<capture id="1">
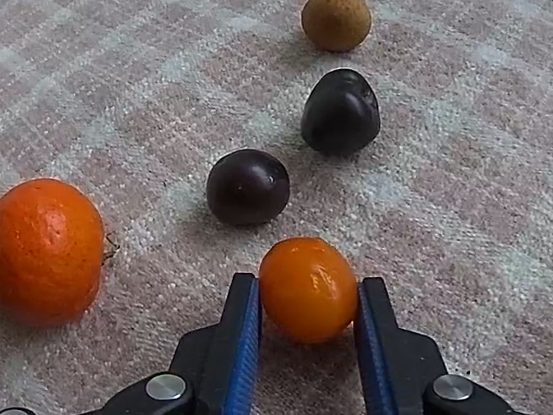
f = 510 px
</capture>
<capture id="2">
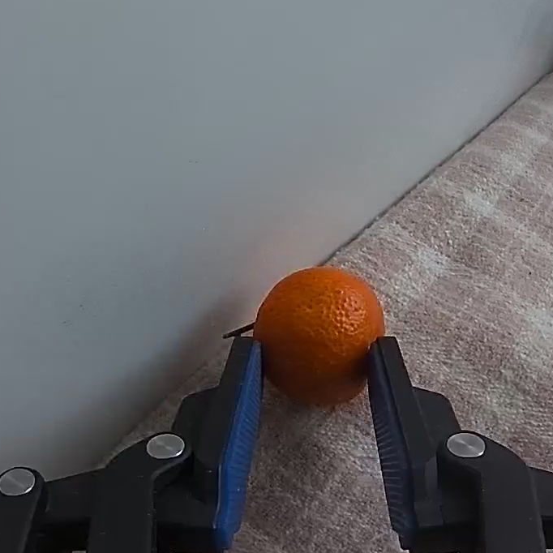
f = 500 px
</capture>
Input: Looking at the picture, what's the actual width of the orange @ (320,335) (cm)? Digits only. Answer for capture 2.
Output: 2.9
